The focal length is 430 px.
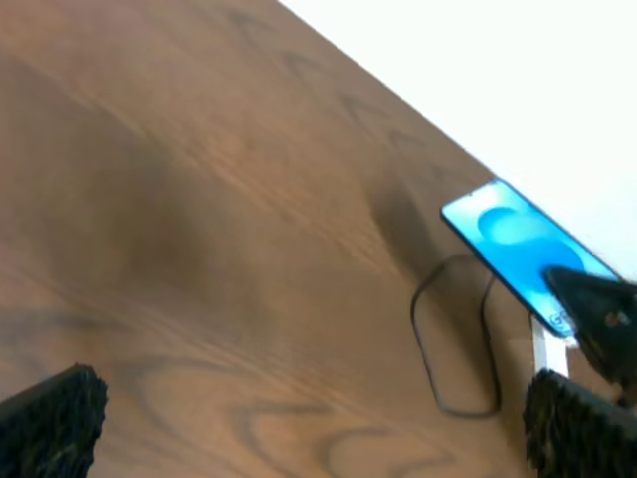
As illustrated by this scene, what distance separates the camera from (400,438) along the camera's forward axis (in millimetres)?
484

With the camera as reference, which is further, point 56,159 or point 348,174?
point 348,174

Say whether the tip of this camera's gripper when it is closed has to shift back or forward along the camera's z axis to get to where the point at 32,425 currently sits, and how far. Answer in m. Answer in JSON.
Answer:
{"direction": "back", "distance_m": 0.023}

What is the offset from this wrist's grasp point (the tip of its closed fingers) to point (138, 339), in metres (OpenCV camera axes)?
(-0.153, 0.052, 0.272)

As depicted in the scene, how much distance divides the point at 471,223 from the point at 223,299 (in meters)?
0.25

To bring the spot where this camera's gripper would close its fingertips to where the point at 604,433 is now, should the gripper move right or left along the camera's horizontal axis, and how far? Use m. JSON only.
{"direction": "right", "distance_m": 0.048}

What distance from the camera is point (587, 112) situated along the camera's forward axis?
27.50 inches

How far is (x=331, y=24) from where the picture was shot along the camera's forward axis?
668mm

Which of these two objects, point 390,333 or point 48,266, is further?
point 390,333

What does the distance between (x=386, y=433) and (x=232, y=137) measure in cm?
37.8

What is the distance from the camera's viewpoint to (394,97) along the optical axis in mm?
729

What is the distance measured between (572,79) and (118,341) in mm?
715

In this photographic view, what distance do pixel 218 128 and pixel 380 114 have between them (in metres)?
0.29

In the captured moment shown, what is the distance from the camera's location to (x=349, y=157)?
60.8cm

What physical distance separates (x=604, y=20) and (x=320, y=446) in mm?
658

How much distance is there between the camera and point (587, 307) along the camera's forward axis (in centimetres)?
30.9

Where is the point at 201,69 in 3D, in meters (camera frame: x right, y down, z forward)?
(-0.140, -0.201, 0.511)

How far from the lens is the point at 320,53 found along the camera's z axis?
65.5cm

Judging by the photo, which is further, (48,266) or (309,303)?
(309,303)

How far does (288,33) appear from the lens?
631 mm

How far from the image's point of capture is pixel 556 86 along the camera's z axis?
2.217 ft

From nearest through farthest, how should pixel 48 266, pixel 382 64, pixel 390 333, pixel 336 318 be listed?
pixel 48 266, pixel 336 318, pixel 390 333, pixel 382 64

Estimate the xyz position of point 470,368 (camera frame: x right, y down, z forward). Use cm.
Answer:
(21.0, 17.9, 59.3)

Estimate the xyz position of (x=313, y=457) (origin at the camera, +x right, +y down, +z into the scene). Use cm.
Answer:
(-0.5, 21.3, 41.8)

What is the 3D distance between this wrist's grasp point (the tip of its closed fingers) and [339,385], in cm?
39.0

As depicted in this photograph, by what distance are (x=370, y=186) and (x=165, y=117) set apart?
0.29 metres

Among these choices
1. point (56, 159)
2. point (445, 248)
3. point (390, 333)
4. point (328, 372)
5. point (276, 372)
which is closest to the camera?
point (56, 159)
